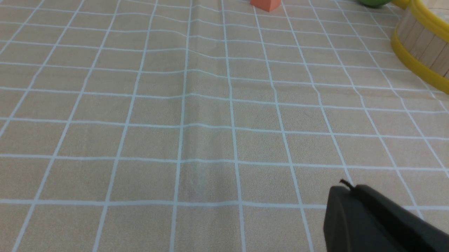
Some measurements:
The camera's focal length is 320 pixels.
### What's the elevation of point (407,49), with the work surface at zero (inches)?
0.6

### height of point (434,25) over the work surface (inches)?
2.3

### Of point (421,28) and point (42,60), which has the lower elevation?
point (42,60)

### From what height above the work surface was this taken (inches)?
8.2

